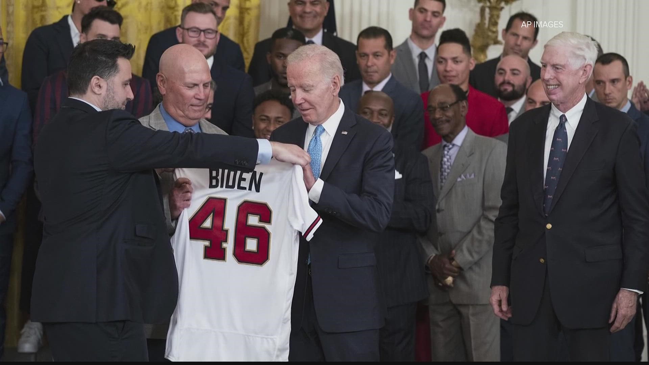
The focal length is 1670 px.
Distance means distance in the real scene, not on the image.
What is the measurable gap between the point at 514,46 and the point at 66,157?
777 cm

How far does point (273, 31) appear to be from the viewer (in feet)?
47.6

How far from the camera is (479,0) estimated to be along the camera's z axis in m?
15.5

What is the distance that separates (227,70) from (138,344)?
480 cm

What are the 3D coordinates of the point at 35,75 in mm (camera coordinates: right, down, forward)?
(-1926, -716, 11156)

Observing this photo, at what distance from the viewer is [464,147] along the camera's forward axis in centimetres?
1016

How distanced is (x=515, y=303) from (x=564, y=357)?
2521mm

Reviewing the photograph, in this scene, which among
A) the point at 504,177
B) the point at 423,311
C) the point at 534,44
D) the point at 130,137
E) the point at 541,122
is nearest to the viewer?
the point at 130,137

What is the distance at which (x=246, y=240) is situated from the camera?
23.5 feet

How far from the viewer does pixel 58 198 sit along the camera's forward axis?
6.32m

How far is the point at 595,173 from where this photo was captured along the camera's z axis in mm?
7051

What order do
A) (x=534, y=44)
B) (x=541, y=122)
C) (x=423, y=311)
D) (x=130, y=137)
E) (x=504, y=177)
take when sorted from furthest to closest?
(x=534, y=44) → (x=423, y=311) → (x=504, y=177) → (x=541, y=122) → (x=130, y=137)

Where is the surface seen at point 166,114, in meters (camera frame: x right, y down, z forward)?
(-0.73, -0.31, 7.73)

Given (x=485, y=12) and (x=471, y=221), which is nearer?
(x=471, y=221)

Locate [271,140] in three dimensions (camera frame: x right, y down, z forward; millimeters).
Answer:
(-241, -191, 7609)

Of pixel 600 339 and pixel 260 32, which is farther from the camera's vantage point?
pixel 260 32

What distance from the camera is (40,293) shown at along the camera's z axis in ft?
20.7

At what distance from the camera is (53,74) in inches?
403

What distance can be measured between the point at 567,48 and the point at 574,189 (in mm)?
638

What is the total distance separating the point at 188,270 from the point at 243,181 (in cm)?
46

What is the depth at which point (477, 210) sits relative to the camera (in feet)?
32.9

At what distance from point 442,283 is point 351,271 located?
3.02 meters
